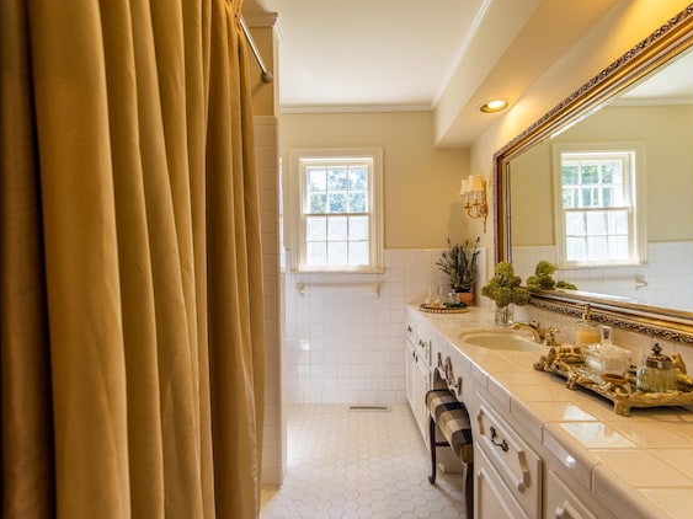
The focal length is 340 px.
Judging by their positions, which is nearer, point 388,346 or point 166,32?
point 166,32

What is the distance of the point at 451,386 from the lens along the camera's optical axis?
5.34 feet

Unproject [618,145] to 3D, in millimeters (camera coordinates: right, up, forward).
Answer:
(1027, 430, 1269)

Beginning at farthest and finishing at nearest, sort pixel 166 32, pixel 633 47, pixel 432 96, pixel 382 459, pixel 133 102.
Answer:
pixel 432 96 > pixel 382 459 > pixel 633 47 > pixel 166 32 > pixel 133 102

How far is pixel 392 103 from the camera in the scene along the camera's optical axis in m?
2.98

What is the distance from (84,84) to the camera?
0.46 metres

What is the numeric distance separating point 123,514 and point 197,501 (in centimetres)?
18

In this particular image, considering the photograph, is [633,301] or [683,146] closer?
[683,146]

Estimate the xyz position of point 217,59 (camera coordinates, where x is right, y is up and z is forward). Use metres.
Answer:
(-0.35, 0.54, 0.93)

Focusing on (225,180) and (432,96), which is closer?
(225,180)

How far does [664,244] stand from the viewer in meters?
1.08

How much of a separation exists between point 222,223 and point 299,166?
91.5 inches

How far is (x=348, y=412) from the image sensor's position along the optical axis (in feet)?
9.39

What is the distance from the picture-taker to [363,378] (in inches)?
119

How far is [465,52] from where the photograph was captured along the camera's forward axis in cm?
213

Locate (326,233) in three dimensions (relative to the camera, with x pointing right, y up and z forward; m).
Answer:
(-0.18, 0.24, 3.12)

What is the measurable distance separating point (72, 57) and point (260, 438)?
1.08 meters

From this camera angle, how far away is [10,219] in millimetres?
437

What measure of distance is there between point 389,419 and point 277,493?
1.09 meters

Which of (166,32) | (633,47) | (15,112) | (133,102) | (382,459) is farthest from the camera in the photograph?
(382,459)

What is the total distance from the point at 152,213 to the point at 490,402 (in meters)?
1.11

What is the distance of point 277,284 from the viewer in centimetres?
191

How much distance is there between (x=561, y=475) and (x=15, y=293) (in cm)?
103
